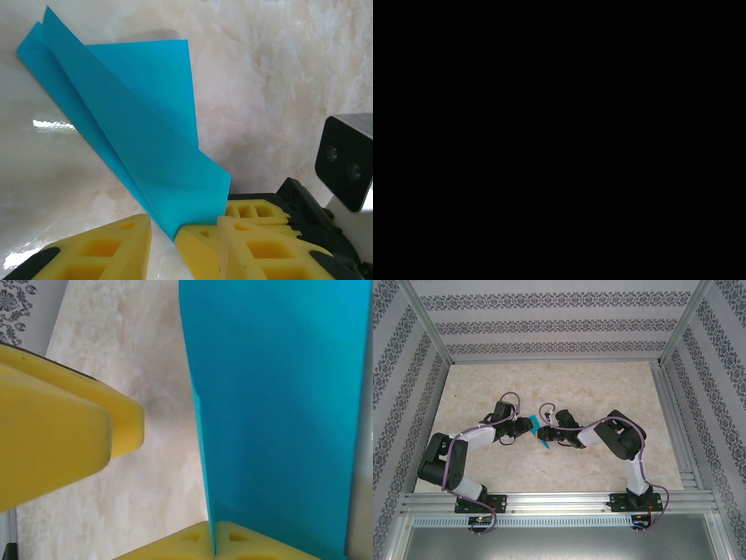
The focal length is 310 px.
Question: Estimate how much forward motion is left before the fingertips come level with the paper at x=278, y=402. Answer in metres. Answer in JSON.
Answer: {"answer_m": 0.026}

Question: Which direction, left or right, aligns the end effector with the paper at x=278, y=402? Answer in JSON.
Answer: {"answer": "right"}

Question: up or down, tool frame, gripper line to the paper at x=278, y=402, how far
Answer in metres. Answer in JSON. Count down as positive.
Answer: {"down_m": -0.033}

